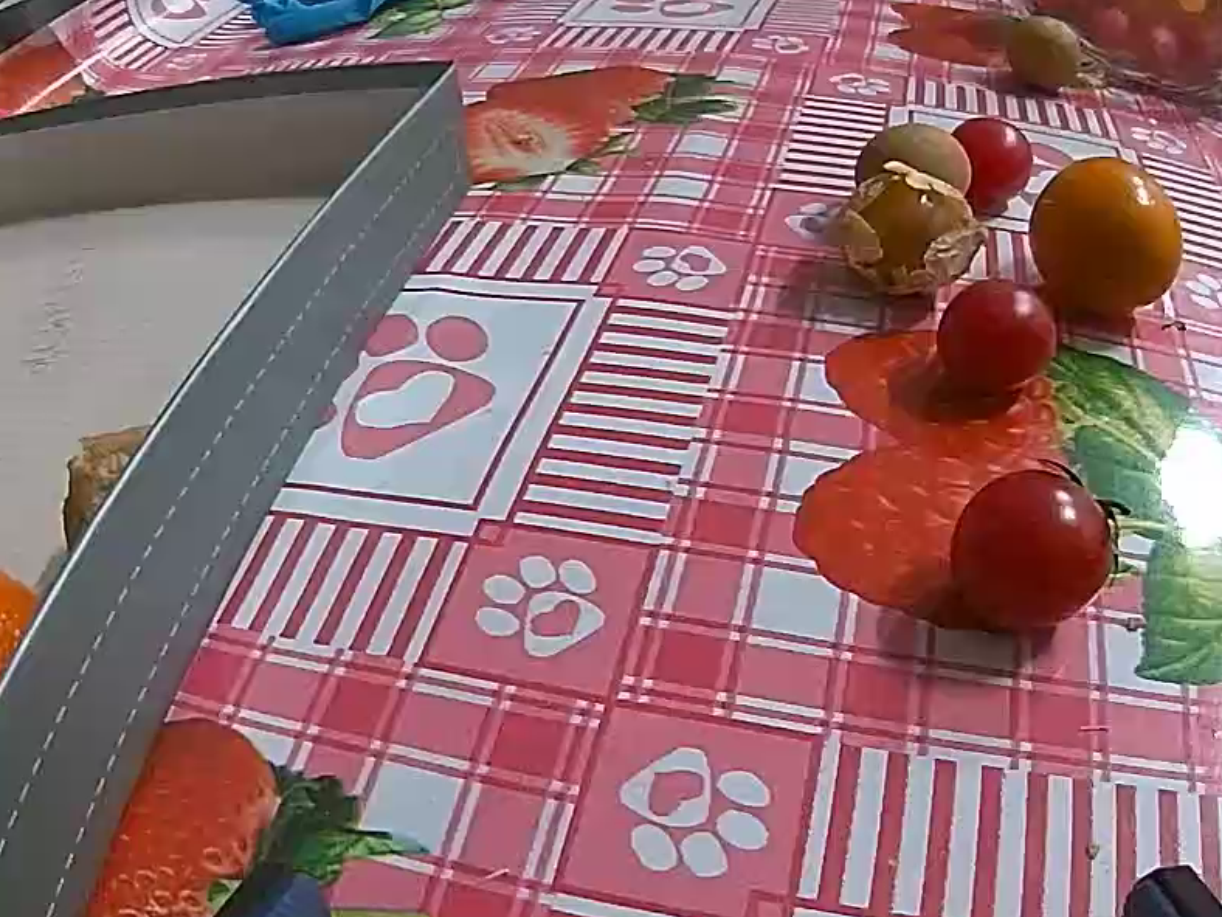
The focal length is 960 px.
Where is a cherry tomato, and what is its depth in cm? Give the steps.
Position in the image: (1030, 551)
Edges: (969, 611), (1089, 490)
Span in pixels = √((1089 - 969)² + (611 - 490)²) = 170 px
Real span ≈ 2.5 cm
Depth = focal length × real span / span in pixels = 960 × 2.5 / 170 = 14.1 cm
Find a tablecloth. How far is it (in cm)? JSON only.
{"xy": [593, 781], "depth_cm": 12.5}
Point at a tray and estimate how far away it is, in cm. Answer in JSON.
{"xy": [220, 455], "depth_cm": 13.5}
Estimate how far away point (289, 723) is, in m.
0.13
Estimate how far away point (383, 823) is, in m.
0.12
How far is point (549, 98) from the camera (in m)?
0.26
